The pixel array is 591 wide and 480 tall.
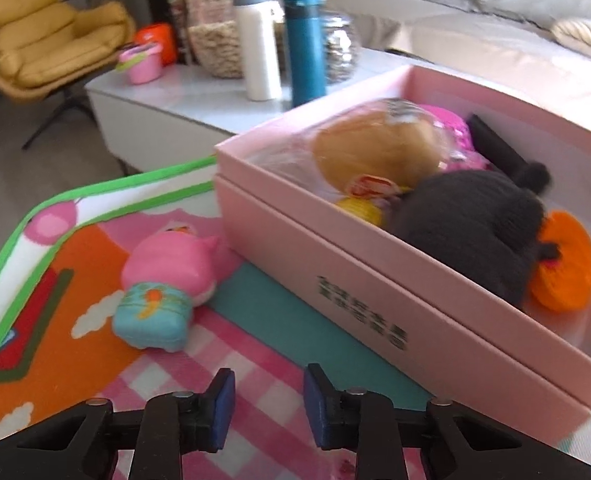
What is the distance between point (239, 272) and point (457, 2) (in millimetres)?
2022

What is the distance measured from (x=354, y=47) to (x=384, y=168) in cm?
66.8

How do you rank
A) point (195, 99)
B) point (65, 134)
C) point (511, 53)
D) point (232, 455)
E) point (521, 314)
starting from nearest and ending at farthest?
point (521, 314), point (232, 455), point (195, 99), point (511, 53), point (65, 134)

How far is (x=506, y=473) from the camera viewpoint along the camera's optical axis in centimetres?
5.5

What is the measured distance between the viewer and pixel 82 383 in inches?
6.35

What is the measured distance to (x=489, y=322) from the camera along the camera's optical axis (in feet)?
0.366

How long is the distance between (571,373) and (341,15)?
79.6cm

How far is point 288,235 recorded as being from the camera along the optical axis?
0.166 meters

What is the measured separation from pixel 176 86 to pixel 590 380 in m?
0.946

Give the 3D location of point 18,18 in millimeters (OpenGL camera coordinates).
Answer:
(-1551, 1355, -1572)

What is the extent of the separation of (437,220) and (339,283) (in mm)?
48

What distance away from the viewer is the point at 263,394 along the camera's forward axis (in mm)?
159

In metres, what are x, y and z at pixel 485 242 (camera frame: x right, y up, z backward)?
(0.069, 0.001, -0.130)

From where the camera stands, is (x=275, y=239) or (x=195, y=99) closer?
(x=275, y=239)

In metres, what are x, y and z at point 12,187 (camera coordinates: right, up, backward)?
(-1.280, 0.278, -1.446)

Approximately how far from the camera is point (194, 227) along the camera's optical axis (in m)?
0.245

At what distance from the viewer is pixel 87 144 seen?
163.1 centimetres

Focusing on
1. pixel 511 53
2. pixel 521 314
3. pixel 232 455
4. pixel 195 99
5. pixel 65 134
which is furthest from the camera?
pixel 65 134

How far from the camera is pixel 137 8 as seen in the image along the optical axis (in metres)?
3.042

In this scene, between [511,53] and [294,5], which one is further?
[511,53]

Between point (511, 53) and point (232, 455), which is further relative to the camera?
point (511, 53)

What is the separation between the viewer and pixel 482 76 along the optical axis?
3.883ft

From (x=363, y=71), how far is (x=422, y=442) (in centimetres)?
87.8
